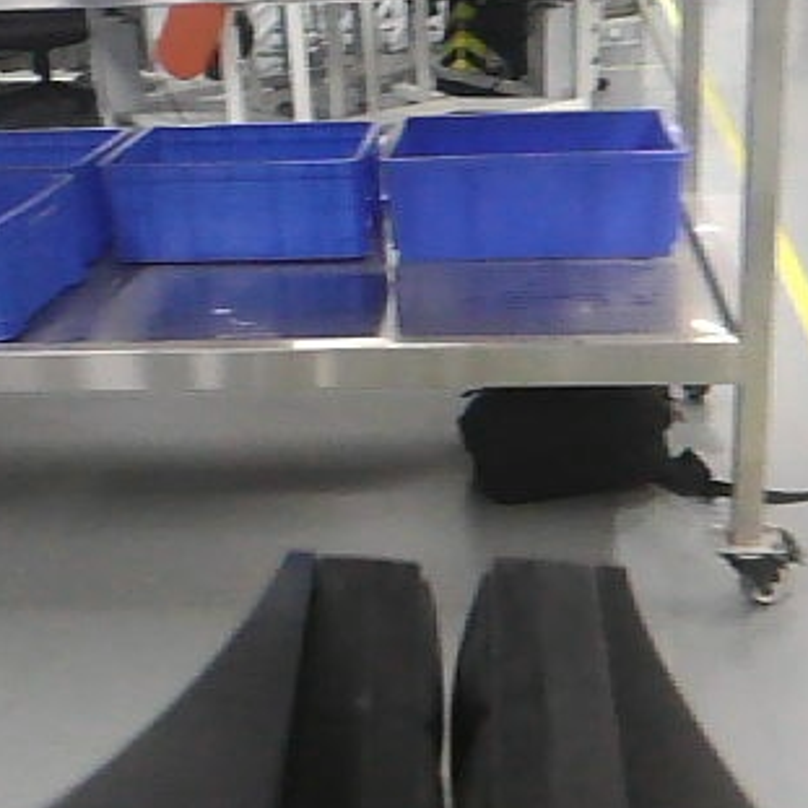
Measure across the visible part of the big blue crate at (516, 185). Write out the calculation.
Actual span ≈ 43.7 cm
Endpoints: (385, 187), (679, 183)
Span in the image = √((679 − 385)² + (187 − 183)²) = 294 px
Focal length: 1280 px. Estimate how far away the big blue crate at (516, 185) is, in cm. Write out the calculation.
Depth = focal length × actual span / span in the image = 1280 × 43.7 / 294 = 190.3 cm
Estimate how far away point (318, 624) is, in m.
0.100
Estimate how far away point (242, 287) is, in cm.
188.9
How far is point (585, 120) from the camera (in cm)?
217.5
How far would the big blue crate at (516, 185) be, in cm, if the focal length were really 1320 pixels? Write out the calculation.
Depth = focal length × actual span / span in the image = 1320 × 43.7 / 294 = 196.2 cm
